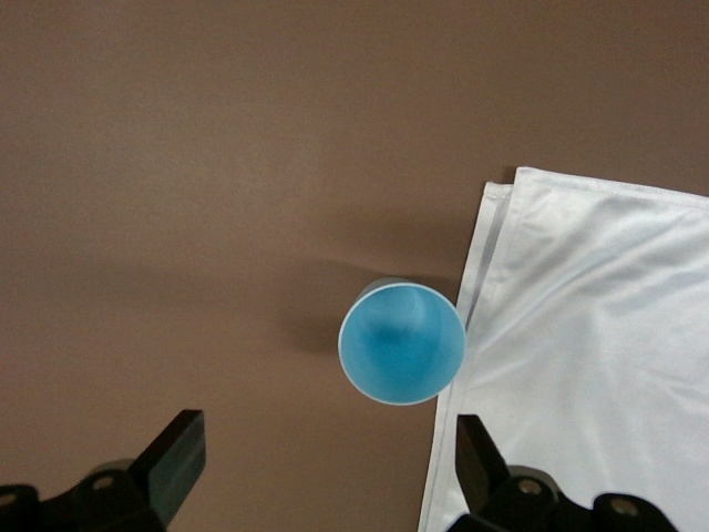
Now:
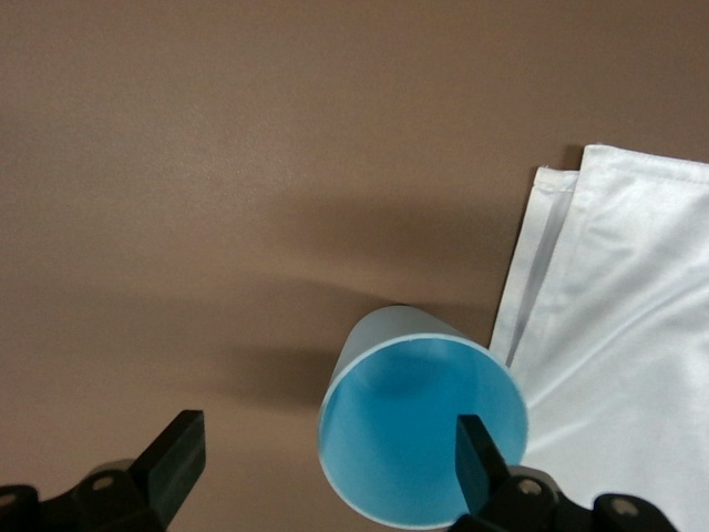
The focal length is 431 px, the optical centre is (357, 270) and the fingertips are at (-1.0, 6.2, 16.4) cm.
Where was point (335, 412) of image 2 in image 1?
[347, 339]
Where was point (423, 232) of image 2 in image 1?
[408, 227]
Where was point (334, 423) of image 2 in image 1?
[346, 345]
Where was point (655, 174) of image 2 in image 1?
[565, 186]
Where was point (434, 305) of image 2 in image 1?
[417, 276]
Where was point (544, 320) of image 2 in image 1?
[493, 288]
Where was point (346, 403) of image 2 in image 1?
[354, 335]
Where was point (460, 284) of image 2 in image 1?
[434, 262]
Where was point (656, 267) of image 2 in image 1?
[569, 250]
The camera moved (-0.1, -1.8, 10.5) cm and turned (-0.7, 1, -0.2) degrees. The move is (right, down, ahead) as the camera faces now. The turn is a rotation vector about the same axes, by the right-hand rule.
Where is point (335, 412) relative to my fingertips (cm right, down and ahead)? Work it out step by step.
In image 1: (347, 339)
Lens distortion: small
Corrected for the turn = (347, 339) rotated by (0.7, -1, 0.2) degrees = (339, 334)
Shift in y = 334 - 412 = -78 px
Pixels from centre = 334 - 270 = 64 px
Depth = (focal length × move down - pixels from centre × move ahead) / shift = (431 × (-1.8) - 64 × 10.5) / (-78) = (-775.8 - 672) / (-78) = -1447.8 / (-78) = 18.6 cm
Right of the camera = (x - centre x) × depth / focal length = (335 - 357) × 18.6 / 431 = -0.9 cm
Down from the camera = (y - centre y) × depth / focal length = (412 - 270) × 18.6 / 431 = 6.1 cm
Offset = (right, down, depth) - fingertips = (-0.9, 6.1, 18.6) - (-1.0, 6.2, 16.4) = (0.1, -0.1, 2.2) cm
Between the fingers? no
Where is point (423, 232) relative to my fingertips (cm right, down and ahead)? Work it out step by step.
In image 1: (408, 227)
Lens distortion: small
Corrected for the turn = (408, 227) rotated by (0.7, -1, 0.2) degrees = (401, 222)
Shift in x = 401 - 423 = -22 px
Pixels from centre = 401 - 357 = 44 px
Depth = (focal length × move right - pixels from centre × move ahead) / shift = (431 × (-0.1) - 44 × 10.5) / (-22) = (-43.1 - 462) / (-22) = -505.1 / (-22) = 23.0 cm
Right of the camera = (x - centre x) × depth / focal length = (423 - 357) × 23.0 / 431 = 3.5 cm
Down from the camera = (y - centre y) × depth / focal length = (232 - 270) × 23.0 / 431 = -2.0 cm
Offset = (right, down, depth) - fingertips = (3.5, -2.0, 23.0) - (-1.0, 6.2, 16.4) = (4.5, -8.2, 6.6) cm
Between the fingers? no
